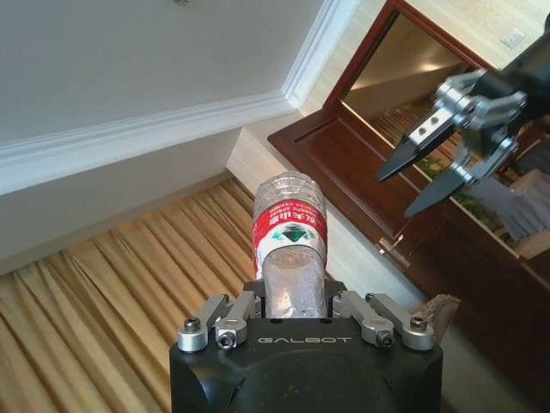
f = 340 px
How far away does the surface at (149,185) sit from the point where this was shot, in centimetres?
Depth: 225.5 centimetres.
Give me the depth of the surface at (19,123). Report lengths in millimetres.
Roughly 1510 millimetres from the viewpoint.
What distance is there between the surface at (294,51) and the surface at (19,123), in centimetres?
They're about 193.3 centimetres apart.
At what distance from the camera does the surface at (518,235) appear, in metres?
The camera is 3.304 metres from the surface at (518,235).
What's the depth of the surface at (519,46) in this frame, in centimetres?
Around 202.5 centimetres.
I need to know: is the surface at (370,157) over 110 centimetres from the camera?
yep
